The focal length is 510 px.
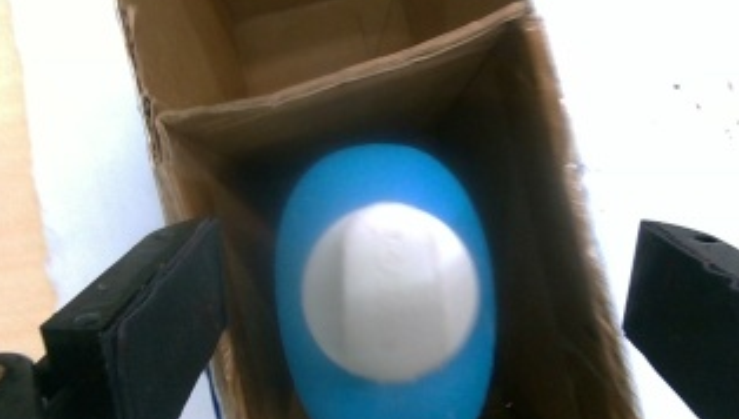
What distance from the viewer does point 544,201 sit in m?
0.14

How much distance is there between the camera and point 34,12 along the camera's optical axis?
11.88 inches

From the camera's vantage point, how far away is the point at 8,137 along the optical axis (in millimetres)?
306

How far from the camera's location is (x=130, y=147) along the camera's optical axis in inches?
11.60

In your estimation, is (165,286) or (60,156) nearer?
(165,286)

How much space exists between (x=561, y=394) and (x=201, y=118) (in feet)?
0.45

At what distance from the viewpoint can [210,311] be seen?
0.10 m

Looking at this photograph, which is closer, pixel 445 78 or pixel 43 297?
pixel 445 78

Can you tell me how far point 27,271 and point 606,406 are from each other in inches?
12.42

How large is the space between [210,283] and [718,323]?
0.09 meters

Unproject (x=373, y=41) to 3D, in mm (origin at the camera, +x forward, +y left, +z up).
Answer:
(290, -2, 96)

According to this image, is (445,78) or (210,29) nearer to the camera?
(445,78)

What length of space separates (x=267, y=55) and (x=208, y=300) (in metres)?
0.22

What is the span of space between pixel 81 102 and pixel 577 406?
298mm

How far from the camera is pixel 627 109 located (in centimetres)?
29.3

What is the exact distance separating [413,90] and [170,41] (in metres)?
0.07

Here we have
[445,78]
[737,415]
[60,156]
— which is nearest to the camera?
[737,415]

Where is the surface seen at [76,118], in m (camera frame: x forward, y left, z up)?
(0.296, 0.170, 0.053)

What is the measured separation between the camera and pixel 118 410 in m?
0.07

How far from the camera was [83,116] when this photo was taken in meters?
0.30

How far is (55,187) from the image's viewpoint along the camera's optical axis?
0.964ft

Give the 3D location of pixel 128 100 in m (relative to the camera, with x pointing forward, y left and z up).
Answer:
(0.297, 0.140, 0.063)

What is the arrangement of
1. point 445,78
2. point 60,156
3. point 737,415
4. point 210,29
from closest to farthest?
1. point 737,415
2. point 445,78
3. point 210,29
4. point 60,156
